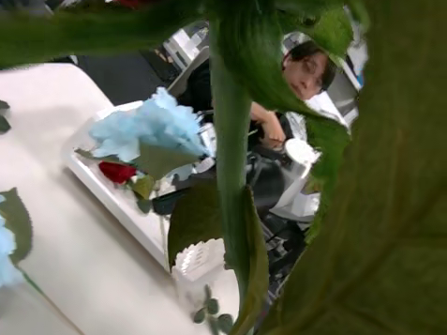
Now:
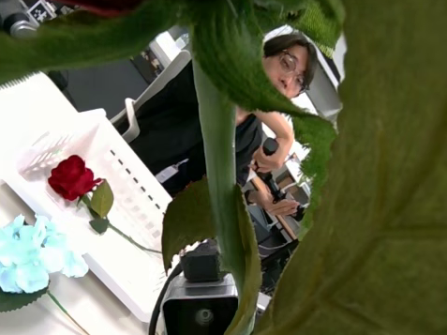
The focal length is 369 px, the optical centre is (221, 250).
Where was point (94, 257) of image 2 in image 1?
[144, 232]
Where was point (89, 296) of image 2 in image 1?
[142, 268]
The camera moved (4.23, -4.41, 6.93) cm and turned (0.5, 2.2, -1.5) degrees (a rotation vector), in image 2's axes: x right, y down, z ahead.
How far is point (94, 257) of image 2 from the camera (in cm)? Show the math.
Match in image 1: (144, 232)
Lens distortion: small
With the camera's turn undone = (144, 232) rotated by (-0.5, -2.2, 1.5) degrees = (130, 233)
Disparity in x = 130 − 94 = 36 px
Pixels from centre = 130 − 221 = -91 px
Depth = (focal length × move right − pixels from centre × move ahead) ÷ disparity = (369 × 4.23 − (-91) × 6.93) ÷ 36 = (1560.87 − (-630.63)) ÷ 36 = 2191.5 ÷ 36 = 60.9 cm
